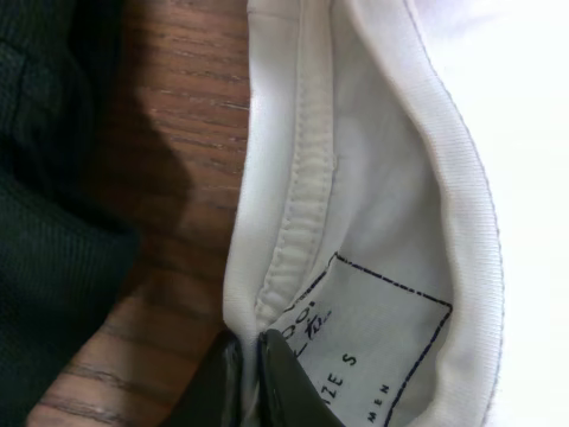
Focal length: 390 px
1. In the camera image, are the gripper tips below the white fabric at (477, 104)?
yes
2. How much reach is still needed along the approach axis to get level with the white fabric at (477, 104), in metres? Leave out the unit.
0.033
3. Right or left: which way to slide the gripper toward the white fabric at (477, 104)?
right
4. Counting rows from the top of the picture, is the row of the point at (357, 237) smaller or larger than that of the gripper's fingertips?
smaller
